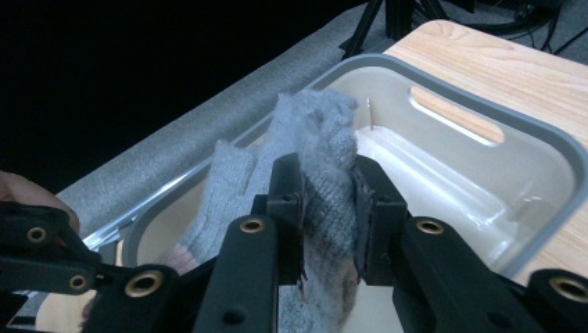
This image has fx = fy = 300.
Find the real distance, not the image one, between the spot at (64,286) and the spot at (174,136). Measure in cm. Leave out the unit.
122.6
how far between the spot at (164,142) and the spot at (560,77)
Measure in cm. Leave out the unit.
124.2
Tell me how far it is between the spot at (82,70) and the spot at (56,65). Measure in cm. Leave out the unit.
6.5
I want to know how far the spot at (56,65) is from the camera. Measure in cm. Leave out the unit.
89.0
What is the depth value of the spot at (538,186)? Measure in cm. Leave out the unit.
20.4
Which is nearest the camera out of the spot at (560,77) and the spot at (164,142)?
spot at (560,77)
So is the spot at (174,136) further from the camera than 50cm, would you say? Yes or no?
yes
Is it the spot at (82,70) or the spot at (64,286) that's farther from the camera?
spot at (82,70)
